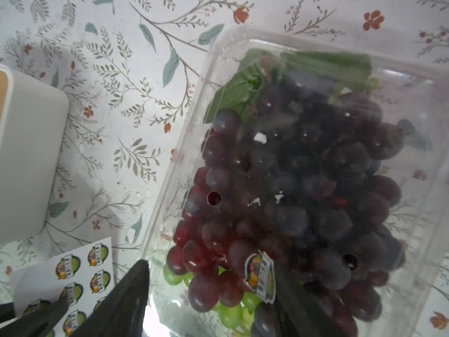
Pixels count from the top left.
Aligning the claw with the sticker at (259,275) in the end effector's frame takes 2.9 cm to the right and 1.2 cm down.
Aligning the claw with the grape box at (320,175) in the end effector's frame takes 5.9 cm to the right and 3.9 cm up.
Only counting the approach direction, the sticker at (259,275) is forward of the fingertip plane by 0.7 cm.
The approach-axis offset between the TCP and the grape box at (320,175) is 2.5 cm.
